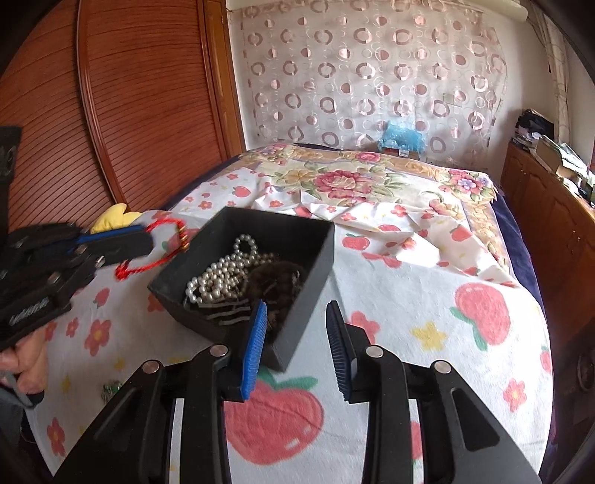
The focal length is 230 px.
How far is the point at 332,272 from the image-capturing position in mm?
234

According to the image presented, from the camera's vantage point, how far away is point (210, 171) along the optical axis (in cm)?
109.8

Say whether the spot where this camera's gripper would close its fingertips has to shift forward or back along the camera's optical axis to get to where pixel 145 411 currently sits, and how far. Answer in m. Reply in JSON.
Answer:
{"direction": "back", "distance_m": 0.087}

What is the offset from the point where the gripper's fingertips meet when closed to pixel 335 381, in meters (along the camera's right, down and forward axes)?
(0.029, 0.062, 0.024)

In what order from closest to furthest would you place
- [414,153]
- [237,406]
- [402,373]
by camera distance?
[402,373] < [237,406] < [414,153]

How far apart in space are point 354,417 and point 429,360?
3.06 inches

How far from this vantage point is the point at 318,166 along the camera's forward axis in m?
1.131

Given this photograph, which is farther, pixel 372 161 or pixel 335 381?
pixel 372 161

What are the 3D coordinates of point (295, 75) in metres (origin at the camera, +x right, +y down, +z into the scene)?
(-0.007, -1.495, 1.538)

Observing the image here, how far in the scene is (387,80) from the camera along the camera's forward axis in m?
1.316

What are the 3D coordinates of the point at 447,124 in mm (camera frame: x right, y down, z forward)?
(1192, -996, 1313)

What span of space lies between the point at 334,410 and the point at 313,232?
15.4 cm

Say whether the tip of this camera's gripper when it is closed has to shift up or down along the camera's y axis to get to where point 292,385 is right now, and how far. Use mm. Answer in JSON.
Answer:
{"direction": "down", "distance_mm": 66}

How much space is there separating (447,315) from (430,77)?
1900 millimetres

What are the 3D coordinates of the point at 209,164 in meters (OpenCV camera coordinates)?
(-0.485, -0.485, 1.149)

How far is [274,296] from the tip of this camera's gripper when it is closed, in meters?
0.069

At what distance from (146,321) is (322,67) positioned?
6.616ft

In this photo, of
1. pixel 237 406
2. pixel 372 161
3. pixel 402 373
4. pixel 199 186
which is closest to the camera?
pixel 402 373

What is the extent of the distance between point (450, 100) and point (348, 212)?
4.892 feet

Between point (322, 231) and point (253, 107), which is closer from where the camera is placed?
point (322, 231)

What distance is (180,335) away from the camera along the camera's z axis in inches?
7.57

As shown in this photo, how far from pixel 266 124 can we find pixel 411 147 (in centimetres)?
133.0

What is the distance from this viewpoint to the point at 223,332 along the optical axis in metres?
0.142

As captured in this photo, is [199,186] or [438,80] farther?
[438,80]

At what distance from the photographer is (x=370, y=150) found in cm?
177.0

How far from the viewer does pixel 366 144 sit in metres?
1.756

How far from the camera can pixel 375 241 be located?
640 mm
